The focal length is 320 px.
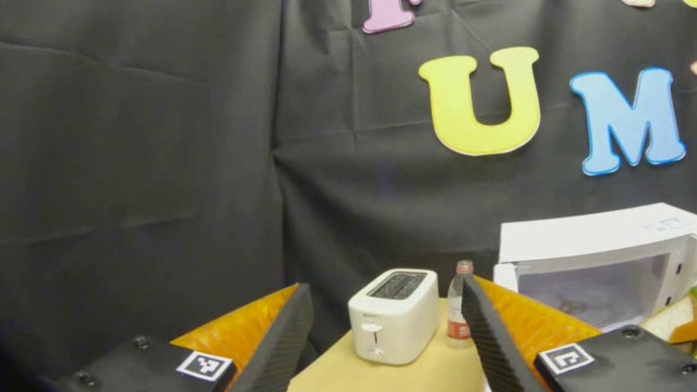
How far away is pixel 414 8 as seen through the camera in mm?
847

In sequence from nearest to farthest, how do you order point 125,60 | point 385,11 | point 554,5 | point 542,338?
point 542,338 → point 125,60 → point 554,5 → point 385,11

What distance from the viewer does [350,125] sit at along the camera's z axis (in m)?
0.93

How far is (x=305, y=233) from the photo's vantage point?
1.01 meters

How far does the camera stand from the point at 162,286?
633 mm

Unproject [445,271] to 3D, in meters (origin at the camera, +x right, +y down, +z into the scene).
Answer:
(0.264, 0.249, 0.828)

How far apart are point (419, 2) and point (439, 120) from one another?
1.668 feet

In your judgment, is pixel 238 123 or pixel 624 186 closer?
pixel 624 186

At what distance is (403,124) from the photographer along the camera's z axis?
0.85m

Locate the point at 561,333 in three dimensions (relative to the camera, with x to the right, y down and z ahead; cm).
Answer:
(7.4, 6.2, 8.4)

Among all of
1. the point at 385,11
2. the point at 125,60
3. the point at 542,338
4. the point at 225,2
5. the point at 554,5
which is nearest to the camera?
the point at 542,338

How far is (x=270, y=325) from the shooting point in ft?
0.38

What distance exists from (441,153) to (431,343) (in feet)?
1.83

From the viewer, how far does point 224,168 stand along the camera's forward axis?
2.703 ft

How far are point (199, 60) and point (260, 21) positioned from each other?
13.89 inches

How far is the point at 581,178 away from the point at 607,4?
2.206 ft

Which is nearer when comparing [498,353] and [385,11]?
[498,353]

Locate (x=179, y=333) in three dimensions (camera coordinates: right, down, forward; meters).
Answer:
(-0.438, 0.420, 0.643)

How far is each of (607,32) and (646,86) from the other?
0.23 meters

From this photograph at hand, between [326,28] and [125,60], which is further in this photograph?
[326,28]

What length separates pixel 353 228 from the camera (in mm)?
932

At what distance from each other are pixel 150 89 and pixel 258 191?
465 mm

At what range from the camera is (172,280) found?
65.8 cm
